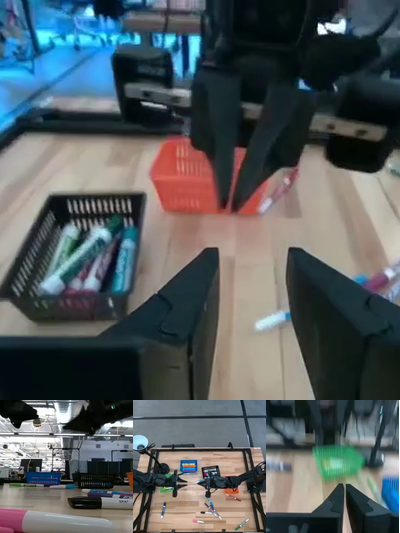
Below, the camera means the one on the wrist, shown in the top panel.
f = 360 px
What planar nudge makes the fingers point straight at the blue-capped marker at (270, 322), in cm?
Answer: right: 3.4 centimeters, down: 16.3 centimeters
Tell me the distance from the viewpoint to the blue-capped marker at (270, 322). Answer in cm.
Answer: about 33.4 centimeters
